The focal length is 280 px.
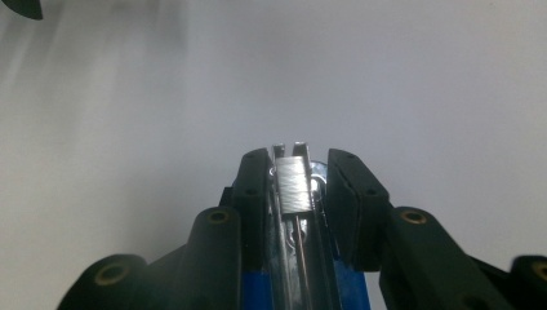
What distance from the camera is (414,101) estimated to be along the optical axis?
18.0 centimetres

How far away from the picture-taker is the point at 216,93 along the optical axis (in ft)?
0.60

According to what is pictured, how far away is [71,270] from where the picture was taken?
130 mm

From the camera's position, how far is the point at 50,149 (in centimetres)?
16.2

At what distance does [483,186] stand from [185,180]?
16.2 cm

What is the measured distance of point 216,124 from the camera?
0.17 m

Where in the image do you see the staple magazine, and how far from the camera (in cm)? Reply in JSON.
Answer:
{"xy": [293, 187], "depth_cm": 9.1}

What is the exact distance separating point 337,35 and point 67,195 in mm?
203

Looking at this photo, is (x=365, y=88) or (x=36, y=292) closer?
(x=36, y=292)

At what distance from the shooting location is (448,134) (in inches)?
6.60

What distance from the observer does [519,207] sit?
14.6cm

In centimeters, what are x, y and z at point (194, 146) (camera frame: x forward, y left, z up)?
(16.4, 4.6, 0.5)

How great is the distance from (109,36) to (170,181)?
0.14 m

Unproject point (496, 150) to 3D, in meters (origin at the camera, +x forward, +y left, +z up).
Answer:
(0.163, -0.130, 0.002)

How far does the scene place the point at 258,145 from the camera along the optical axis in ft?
0.54

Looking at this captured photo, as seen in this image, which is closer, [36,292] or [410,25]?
[36,292]

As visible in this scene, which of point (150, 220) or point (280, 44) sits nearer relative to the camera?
point (150, 220)
